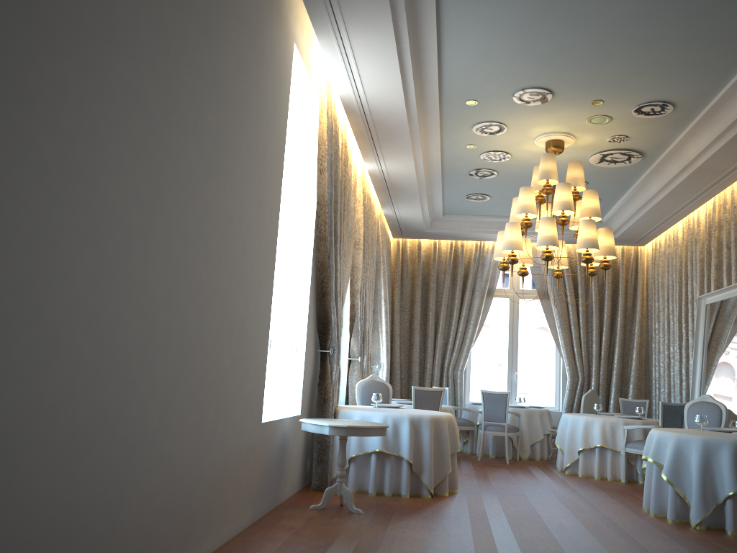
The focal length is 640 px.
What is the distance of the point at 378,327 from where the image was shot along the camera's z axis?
11.6 meters

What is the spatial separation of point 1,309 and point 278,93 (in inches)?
138

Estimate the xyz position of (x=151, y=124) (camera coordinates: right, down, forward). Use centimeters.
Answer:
(-105, -73, 308)

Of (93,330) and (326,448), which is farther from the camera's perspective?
(326,448)

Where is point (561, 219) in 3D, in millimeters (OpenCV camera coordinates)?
(2249, -660, 7456)

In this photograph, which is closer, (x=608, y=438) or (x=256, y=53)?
(x=256, y=53)

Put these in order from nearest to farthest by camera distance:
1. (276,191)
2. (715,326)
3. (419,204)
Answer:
(276,191) → (715,326) → (419,204)

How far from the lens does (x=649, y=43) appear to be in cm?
579

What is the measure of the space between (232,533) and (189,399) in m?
1.38

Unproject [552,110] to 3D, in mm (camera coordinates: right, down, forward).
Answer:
(2104, -1898, 7302)

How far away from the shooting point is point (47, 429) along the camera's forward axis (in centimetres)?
237

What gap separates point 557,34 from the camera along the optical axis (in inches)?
226

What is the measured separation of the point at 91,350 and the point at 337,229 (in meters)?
4.54

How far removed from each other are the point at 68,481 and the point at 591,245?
6110 millimetres

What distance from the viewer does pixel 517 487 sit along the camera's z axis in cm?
763

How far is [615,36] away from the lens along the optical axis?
5.71m

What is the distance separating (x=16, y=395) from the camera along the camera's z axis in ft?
7.19

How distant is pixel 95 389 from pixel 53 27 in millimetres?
1424

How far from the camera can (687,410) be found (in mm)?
7720

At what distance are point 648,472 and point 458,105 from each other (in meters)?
4.47

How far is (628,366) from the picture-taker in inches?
488

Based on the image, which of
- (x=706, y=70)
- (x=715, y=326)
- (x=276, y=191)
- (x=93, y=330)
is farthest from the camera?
(x=715, y=326)
